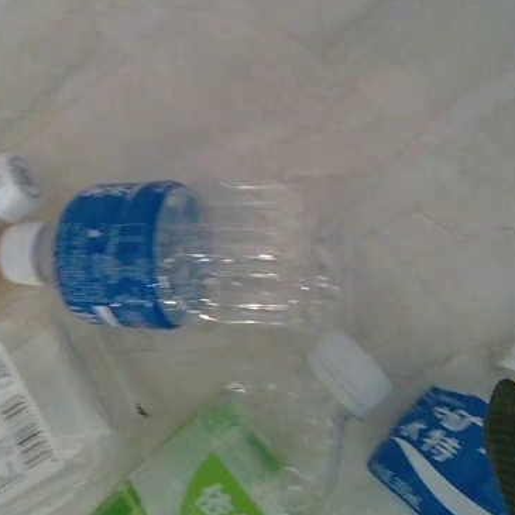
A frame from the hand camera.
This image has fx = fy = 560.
- Would the green-labelled bottle at [209, 505] have a bigger row number than the flattened bottle at [258, 257] in an image array where row 0 is the top?
A) no B) yes
- B) yes
- As a shutter curtain closes across the frame starting from the left, which is hidden last, the blue-and-white label at [442, 462] or the green-labelled bottle at [209, 505]?
A) the green-labelled bottle B) the blue-and-white label
- B) the blue-and-white label
- Making a two-panel strip of the blue-and-white label at [442, 462] and the green-labelled bottle at [209, 505] arranged as they are in the photo, which panel goes on the right, the green-labelled bottle at [209, 505] or the blue-and-white label at [442, 462]?
A) the green-labelled bottle B) the blue-and-white label
- B) the blue-and-white label
